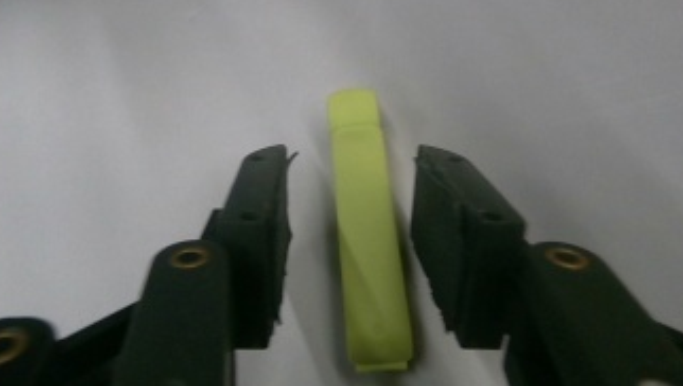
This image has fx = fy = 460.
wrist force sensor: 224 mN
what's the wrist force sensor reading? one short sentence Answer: The wrist force sensor reads 224 mN.
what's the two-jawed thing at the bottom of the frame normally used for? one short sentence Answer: It's a gripper, used for grasping and holding objects.
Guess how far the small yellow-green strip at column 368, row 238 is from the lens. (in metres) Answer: 0.10 metres
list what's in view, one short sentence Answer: A yellow-green strip between two dark gripper fingers, over a plain pale surface.
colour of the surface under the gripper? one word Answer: Grey
